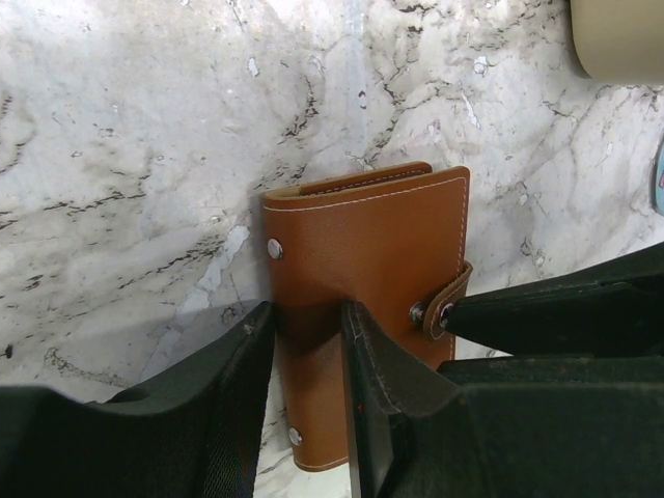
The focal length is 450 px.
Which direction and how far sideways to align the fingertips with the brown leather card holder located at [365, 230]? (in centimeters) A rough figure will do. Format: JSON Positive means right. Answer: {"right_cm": 2}
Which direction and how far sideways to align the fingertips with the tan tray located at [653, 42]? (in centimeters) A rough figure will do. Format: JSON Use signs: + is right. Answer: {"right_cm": 14}
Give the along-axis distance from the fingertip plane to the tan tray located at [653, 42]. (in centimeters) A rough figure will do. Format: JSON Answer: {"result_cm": 9}
